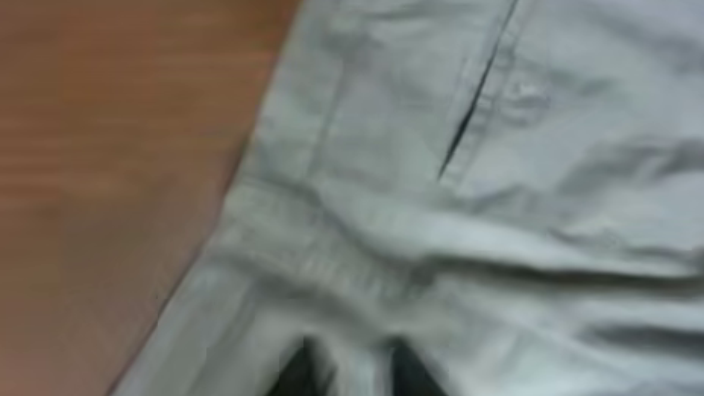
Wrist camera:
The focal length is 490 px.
Tell me how far into the scene pixel (x=170, y=361) sits, measured from the camera.
[a] 17.2 cm
[b] 28.6 cm
b
What's the z-distance of pixel (x=339, y=114) from the camera?
[a] 54.9 cm
[b] 27.5 cm
b
What distance is pixel (x=369, y=184) from the camera at?
[a] 7.5 cm
[b] 28.3 cm
[c] 14.6 cm
[d] 3.9 cm
b
